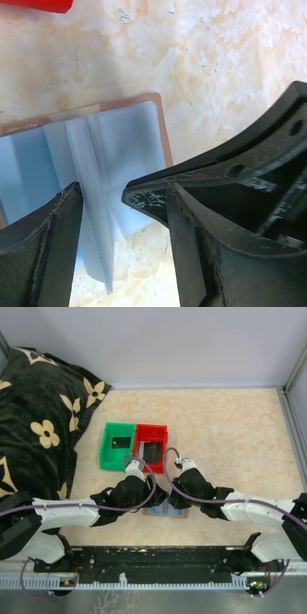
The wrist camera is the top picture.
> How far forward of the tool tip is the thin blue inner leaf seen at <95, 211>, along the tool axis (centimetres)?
Approximately 0.9 centimetres
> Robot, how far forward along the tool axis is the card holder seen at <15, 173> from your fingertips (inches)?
Approximately 0.7 inches
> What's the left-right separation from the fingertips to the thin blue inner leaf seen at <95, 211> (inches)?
Left: 0.8 inches
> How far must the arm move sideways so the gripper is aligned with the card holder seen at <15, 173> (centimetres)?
Left: 6.6 centimetres
